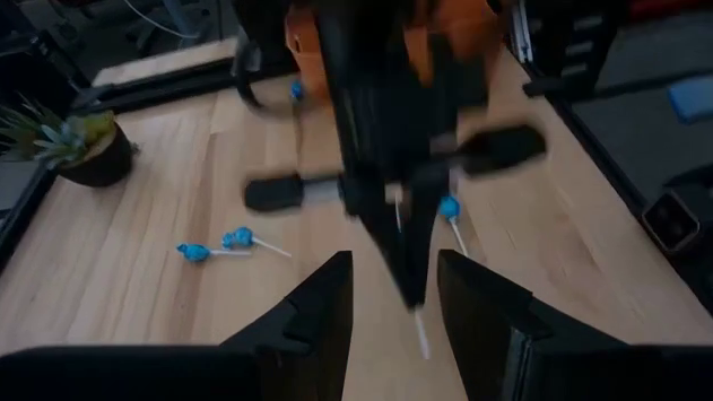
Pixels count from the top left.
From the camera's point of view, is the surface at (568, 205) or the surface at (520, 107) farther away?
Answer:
The surface at (520, 107)
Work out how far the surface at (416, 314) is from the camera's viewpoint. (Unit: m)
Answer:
Roughly 0.33 m
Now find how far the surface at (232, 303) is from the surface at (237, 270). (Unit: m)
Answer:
Roughly 0.04 m
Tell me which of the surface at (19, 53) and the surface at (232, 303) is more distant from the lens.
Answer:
The surface at (19, 53)
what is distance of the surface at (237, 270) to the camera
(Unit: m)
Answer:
Roughly 0.39 m
